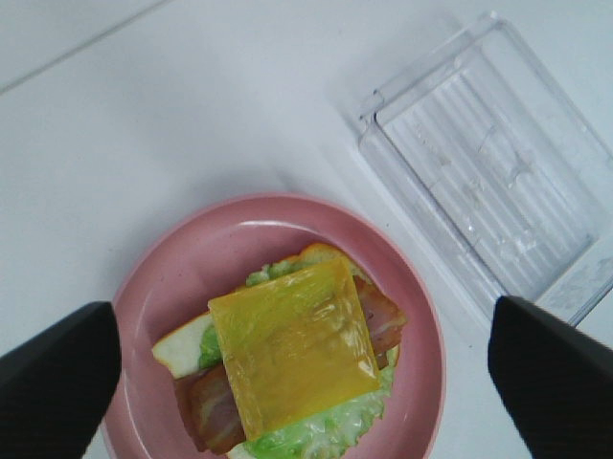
Question: Before I do anything, I need to know how wide the yellow cheese slice at [292, 332] is. Don't use digits.
Answer: nine centimetres

Question: Compute the norm of the vector from the sandwich at [282, 370] to the plate at [207, 255]. Don't use digits.
Answer: nine centimetres

